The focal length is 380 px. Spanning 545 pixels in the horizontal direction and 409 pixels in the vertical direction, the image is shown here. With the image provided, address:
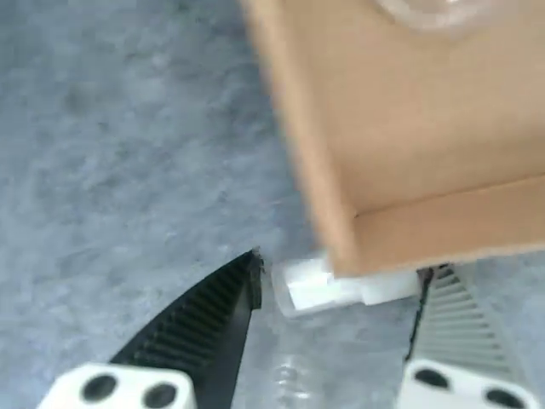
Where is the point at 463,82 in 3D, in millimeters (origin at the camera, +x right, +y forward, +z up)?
(53, 107, 33)

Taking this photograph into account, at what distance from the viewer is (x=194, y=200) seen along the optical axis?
0.406ft

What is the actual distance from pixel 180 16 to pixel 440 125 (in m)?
0.08

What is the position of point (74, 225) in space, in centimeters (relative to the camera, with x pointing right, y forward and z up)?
(-6.6, 12.9, -0.7)

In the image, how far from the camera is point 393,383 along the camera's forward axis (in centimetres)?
13.9

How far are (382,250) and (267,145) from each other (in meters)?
0.05

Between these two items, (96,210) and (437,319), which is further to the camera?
(96,210)

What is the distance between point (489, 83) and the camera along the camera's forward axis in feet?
0.35

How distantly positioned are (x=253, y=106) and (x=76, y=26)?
5.6 centimetres

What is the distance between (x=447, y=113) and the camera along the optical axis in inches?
4.30

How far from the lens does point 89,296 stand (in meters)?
0.14

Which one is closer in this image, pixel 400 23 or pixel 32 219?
pixel 400 23

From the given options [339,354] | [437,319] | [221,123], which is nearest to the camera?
[437,319]

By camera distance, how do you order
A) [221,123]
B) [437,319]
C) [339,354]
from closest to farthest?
1. [437,319]
2. [221,123]
3. [339,354]

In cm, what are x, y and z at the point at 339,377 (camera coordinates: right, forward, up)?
(2.4, 13.9, -6.3)

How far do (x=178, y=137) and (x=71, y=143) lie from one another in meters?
0.03

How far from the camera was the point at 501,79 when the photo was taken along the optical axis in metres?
0.11

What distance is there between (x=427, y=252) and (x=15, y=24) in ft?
0.43

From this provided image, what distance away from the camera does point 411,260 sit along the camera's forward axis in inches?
3.42

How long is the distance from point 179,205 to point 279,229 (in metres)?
0.03

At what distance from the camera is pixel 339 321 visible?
133 millimetres

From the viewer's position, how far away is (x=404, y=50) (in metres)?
0.11

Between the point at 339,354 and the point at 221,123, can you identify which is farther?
the point at 339,354
